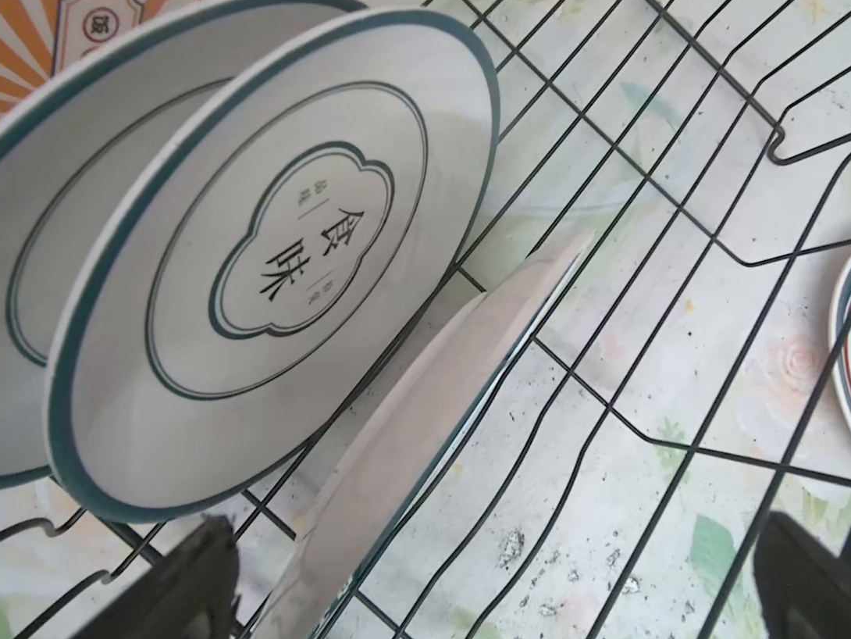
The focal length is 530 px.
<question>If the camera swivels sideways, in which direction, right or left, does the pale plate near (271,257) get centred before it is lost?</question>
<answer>Left.</answer>
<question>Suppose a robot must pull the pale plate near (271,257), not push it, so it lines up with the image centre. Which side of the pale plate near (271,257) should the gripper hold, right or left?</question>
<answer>Right.</answer>
